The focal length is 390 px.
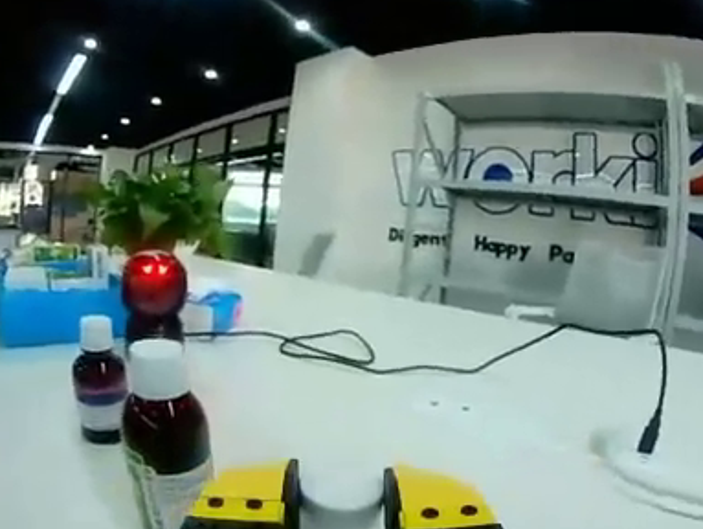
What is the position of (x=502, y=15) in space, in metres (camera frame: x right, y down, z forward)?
(1.146, -1.928, 2.390)

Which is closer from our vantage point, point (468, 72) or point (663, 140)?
point (663, 140)

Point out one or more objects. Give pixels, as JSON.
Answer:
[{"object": "black cable", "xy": [474, 370]}]

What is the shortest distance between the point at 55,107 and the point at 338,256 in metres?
5.058

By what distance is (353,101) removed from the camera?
9.908 ft

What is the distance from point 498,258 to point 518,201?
401 millimetres

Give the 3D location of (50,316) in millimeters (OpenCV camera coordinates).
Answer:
(-414, 67, 414)

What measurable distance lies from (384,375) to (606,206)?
7.268 ft

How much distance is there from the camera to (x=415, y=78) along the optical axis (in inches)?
111.48

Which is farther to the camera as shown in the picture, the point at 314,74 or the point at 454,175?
the point at 314,74

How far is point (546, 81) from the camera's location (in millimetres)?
2219

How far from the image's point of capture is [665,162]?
5.617 ft

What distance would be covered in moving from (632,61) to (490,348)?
98.65 inches

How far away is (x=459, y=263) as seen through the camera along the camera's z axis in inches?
102.76

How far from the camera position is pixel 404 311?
2.966ft

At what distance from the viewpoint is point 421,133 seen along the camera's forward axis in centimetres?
215.2

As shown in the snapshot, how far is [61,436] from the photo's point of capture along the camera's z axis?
231 millimetres

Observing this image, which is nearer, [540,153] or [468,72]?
[540,153]
